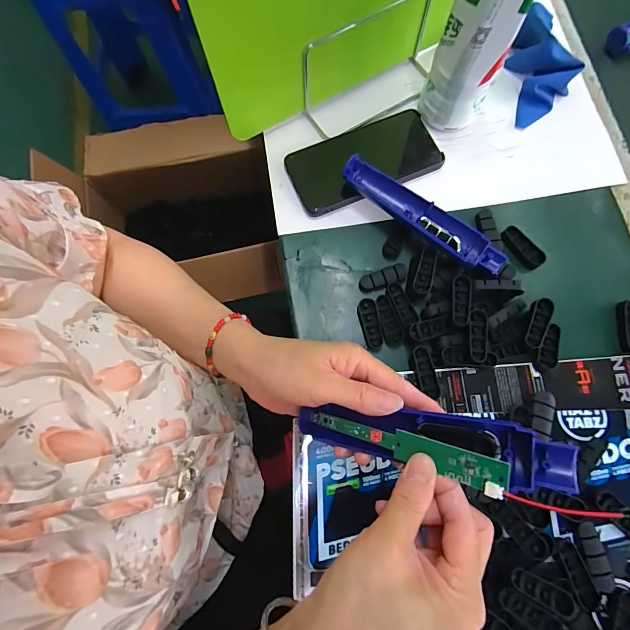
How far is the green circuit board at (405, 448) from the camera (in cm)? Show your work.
Edges: (310, 416), (509, 495)
Physical span ≈ 14.3 cm
Apparent span = √((509 − 310)² + (495 − 416)²) = 214 px
Focal length ≈ 350 px
Distance = focal length × physical span ÷ apparent span = 350 × 14.3 ÷ 214 = 23.4 cm
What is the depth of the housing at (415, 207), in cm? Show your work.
Edges: (343, 168), (504, 269)
Physical span ≈ 18.3 cm
Apparent span = √((504 − 343)² + (269 − 168)²) = 190 px
Distance = focal length × physical span ÷ apparent span = 350 × 18.3 ÷ 190 = 33.7 cm
